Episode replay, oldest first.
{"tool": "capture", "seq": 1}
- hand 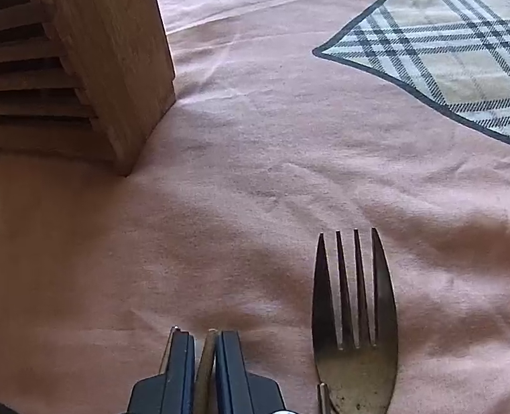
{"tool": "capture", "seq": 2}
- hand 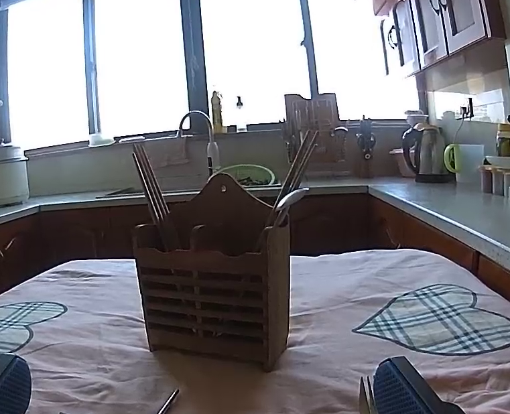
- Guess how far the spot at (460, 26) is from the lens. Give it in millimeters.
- 1155 millimeters
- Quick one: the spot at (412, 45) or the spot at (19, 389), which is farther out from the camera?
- the spot at (412, 45)
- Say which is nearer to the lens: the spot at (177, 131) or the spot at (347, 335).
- the spot at (347, 335)
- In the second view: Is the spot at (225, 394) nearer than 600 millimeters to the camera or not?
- yes
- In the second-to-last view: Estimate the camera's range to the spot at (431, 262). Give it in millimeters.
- 137 millimeters
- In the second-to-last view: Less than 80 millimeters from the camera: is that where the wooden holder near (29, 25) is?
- no
